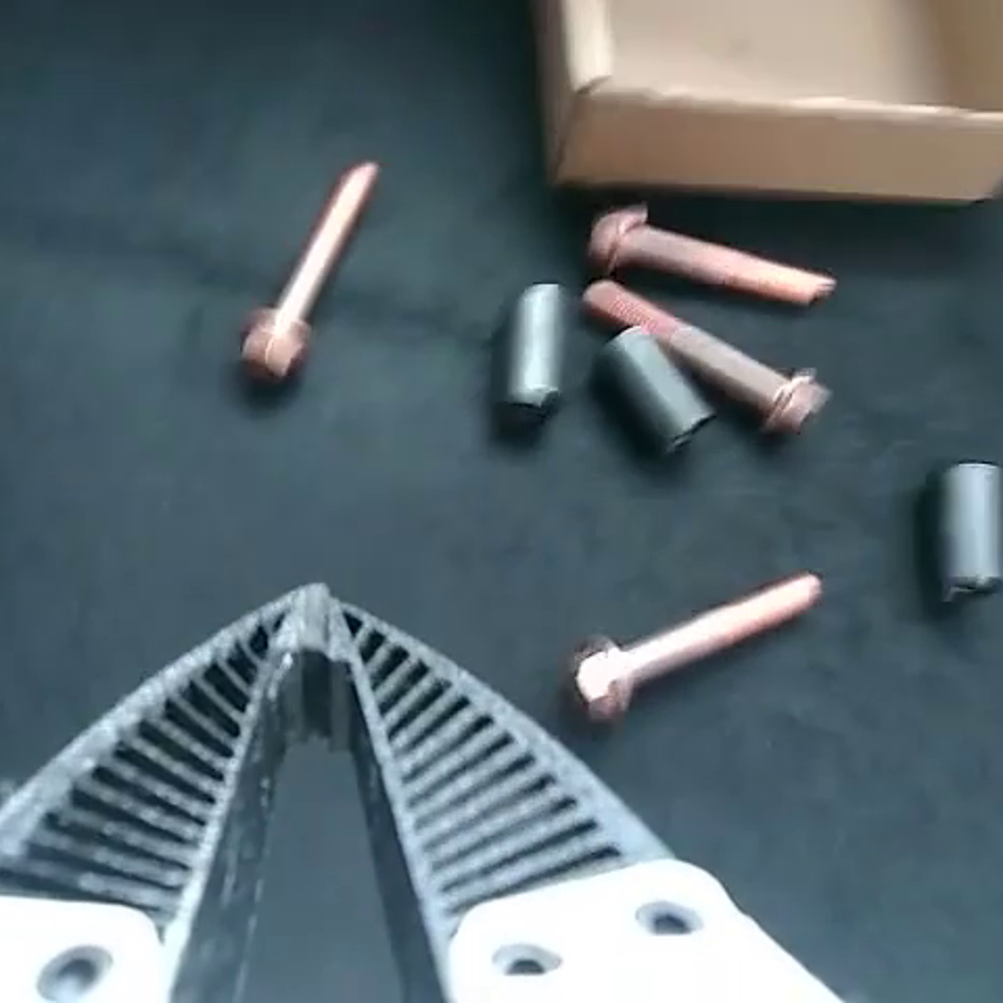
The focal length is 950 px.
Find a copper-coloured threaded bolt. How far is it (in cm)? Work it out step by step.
Location: (792, 398)
Endpoints: (588, 310), (816, 412)
Size in the image = √((816 − 588)² + (412 − 310)²) = 250 px
Physical size ≈ 7.3 cm
Depth = focal length × physical size ÷ size in the image = 950 × 7.3 ÷ 250 = 27.7 cm
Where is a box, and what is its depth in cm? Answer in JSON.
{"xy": [918, 126], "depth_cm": 28.4}
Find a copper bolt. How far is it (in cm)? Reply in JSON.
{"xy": [278, 329], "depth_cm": 26.8}
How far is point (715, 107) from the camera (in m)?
0.274
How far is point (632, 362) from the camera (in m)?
0.279
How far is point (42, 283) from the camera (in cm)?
29.0
